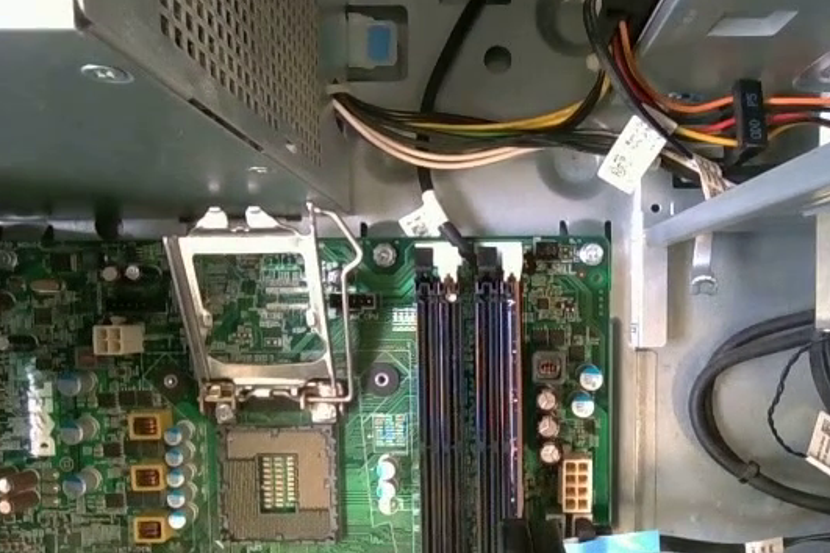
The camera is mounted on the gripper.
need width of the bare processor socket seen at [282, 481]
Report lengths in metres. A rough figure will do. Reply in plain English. The real-world width of the bare processor socket seen at [282, 481] is close to 0.04 m.
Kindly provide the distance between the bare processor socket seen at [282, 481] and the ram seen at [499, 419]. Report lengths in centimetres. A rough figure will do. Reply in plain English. The real-world distance between the bare processor socket seen at [282, 481] and the ram seen at [499, 419] is approximately 8 cm.
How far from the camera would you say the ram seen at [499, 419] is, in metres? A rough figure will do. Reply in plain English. Looking through the camera, the ram seen at [499, 419] is about 0.21 m away.
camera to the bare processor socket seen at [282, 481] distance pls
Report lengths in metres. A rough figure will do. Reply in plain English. The distance from the camera to the bare processor socket seen at [282, 481] is 0.22 m.
